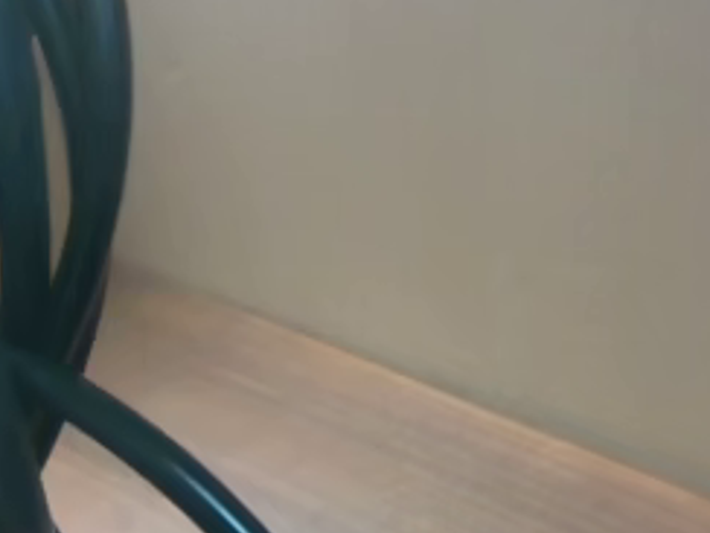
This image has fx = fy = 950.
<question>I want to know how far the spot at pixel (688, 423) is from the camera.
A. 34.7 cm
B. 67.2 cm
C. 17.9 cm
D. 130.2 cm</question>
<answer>B</answer>
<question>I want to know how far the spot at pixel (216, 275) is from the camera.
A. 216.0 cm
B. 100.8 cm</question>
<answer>B</answer>
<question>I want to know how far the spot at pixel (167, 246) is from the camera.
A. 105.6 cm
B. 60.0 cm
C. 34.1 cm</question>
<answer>A</answer>
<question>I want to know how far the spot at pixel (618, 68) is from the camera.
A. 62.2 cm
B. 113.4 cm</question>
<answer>A</answer>
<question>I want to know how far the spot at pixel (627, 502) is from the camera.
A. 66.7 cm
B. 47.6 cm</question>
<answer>A</answer>
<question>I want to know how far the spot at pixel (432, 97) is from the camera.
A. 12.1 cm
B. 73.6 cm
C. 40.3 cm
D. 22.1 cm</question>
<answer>B</answer>
